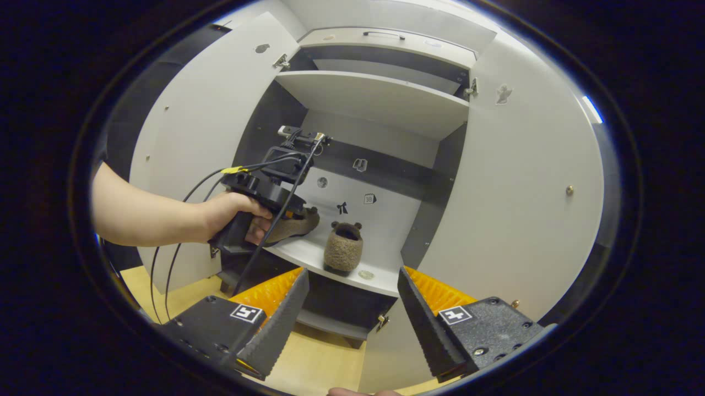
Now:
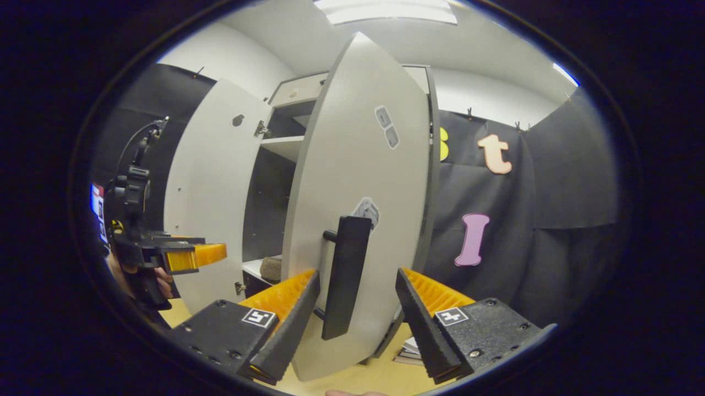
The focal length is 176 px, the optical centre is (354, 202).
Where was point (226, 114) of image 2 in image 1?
[253, 41]
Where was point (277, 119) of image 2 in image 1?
[299, 57]
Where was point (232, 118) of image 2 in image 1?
[257, 45]
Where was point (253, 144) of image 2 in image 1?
[268, 75]
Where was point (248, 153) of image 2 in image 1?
[260, 82]
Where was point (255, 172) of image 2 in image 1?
[260, 106]
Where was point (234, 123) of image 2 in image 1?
[258, 50]
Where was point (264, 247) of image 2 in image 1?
hidden
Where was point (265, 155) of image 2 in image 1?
[275, 89]
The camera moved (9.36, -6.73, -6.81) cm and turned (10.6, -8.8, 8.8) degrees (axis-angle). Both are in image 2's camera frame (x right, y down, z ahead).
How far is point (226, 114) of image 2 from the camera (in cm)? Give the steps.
Same point in image 1: (253, 41)
Lens distortion: too large to triangulate
Estimated depth ≈ 31.7 cm
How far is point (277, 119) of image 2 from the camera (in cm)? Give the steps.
Same point in image 1: (299, 57)
Lens distortion: too large to triangulate
Estimated depth ≈ 50.9 cm
